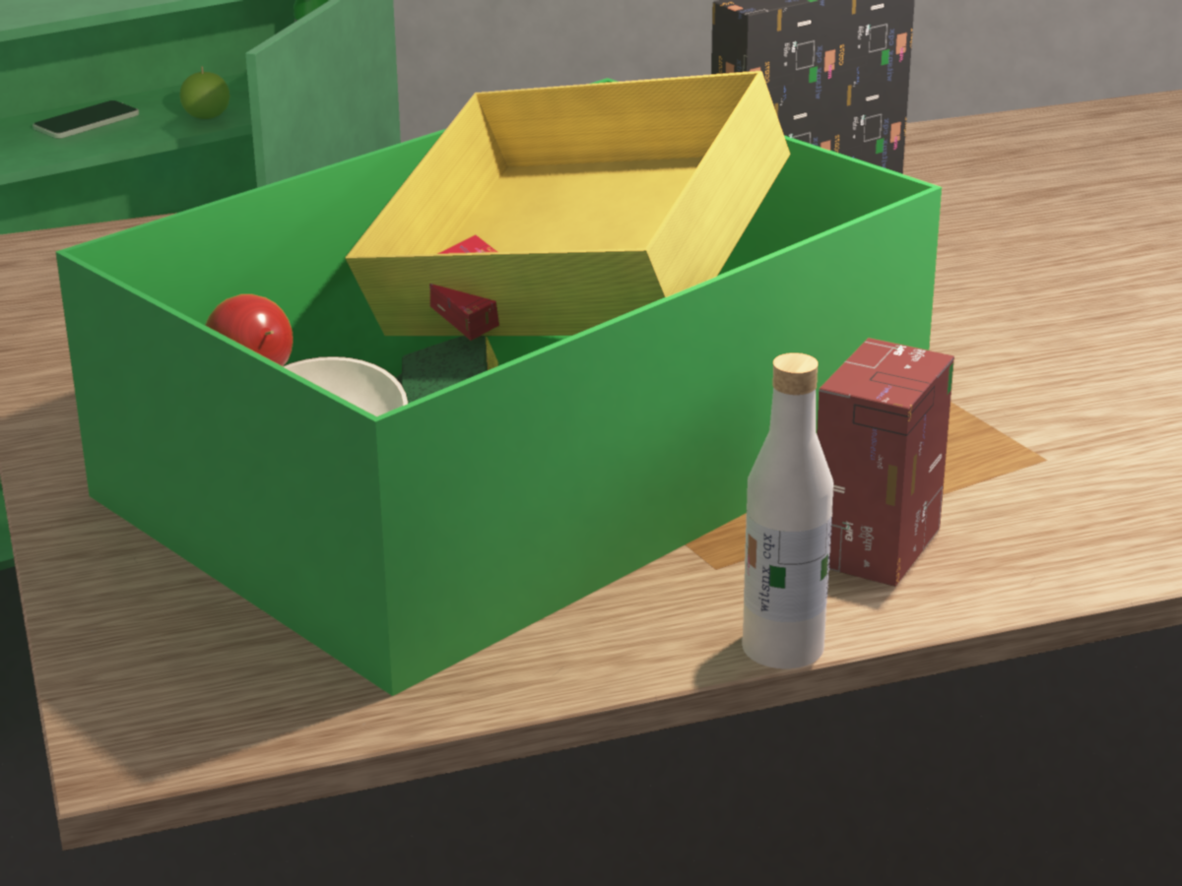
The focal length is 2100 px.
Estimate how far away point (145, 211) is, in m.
3.289
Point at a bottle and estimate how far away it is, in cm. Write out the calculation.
Position in the image: (788, 528)
Edge pixels: (747, 509), (831, 512)
Span in the image = √((831 - 747)² + (512 - 509)²) = 84 px
True span ≈ 5.8 cm
Distance from the camera = focal length × true span / span in the image = 2100 × 5.8 / 84 = 145.0 cm
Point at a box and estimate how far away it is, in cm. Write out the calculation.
Position in the image: (885, 456)
Edge pixels: (869, 579), (889, 342)
Span in the image = √((889 - 869)² + (579 - 342)²) = 238 px
True span ≈ 18.3 cm
Distance from the camera = focal length × true span / span in the image = 2100 × 18.3 / 238 = 161.5 cm
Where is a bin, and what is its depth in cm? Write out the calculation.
Position in the image: (574, 199)
Edge pixels: (371, 225), (765, 195)
Span in the image = √((765 - 371)² + (225 - 195)²) = 395 px
True span ≈ 32.8 cm
Distance from the camera = focal length × true span / span in the image = 2100 × 32.8 / 395 = 174.4 cm
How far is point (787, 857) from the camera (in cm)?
255.1
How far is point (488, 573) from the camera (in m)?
1.513
